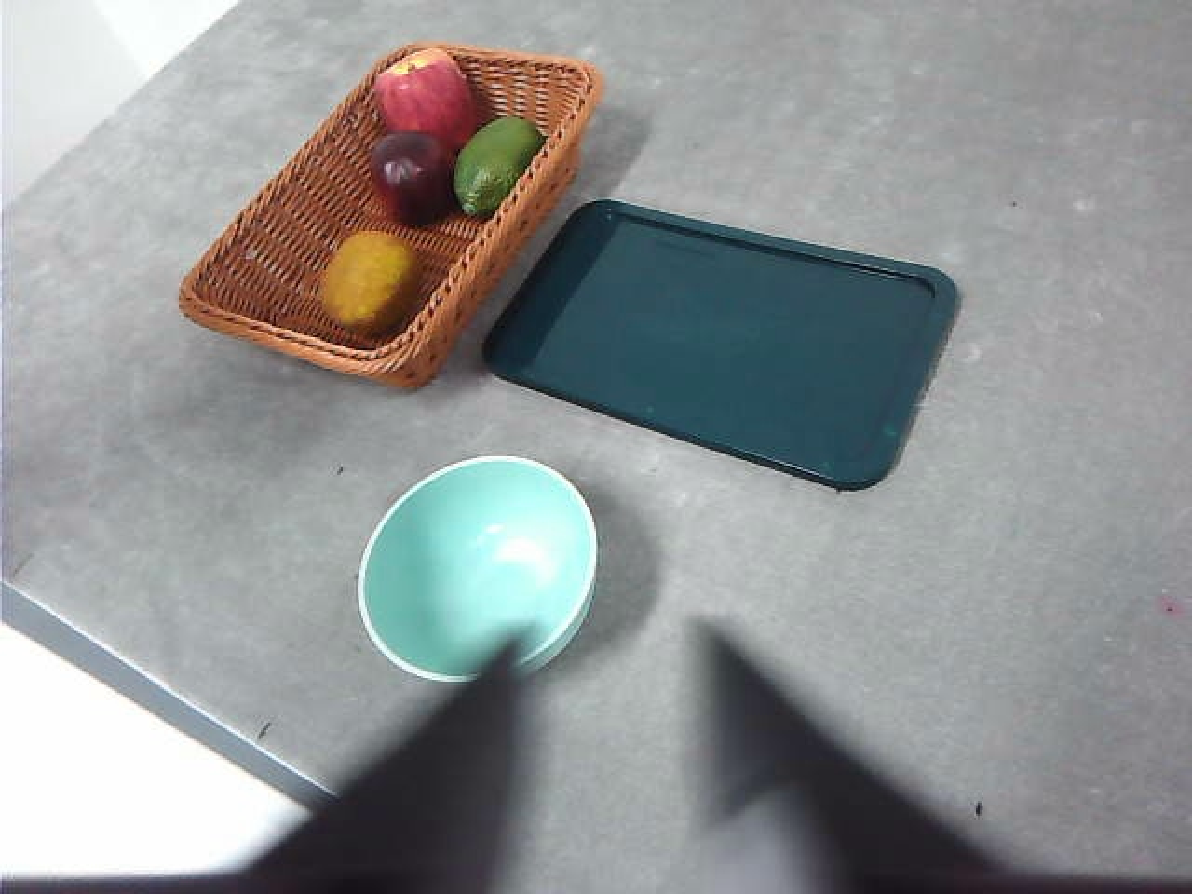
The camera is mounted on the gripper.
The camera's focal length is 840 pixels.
Straight-line distance, the wicker basket located at (x=250, y=289) to the mint-green bowl located at (x=477, y=559)? Reply in plain English.
Answer:
Just about 10.9 inches.
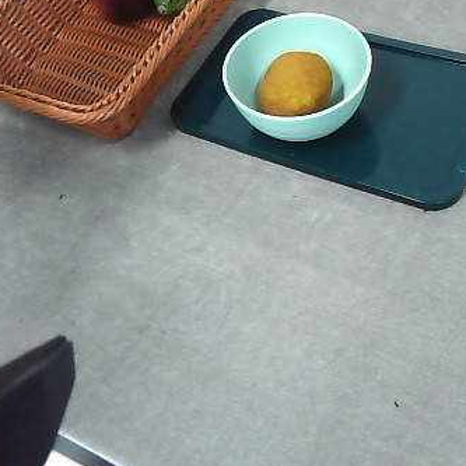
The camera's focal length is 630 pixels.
Straight-line distance, the mint-green bowl located at (x=304, y=31) to the wicker basket located at (x=39, y=52)? Reply in plain English.
Answer:
Just about 10.7 inches.
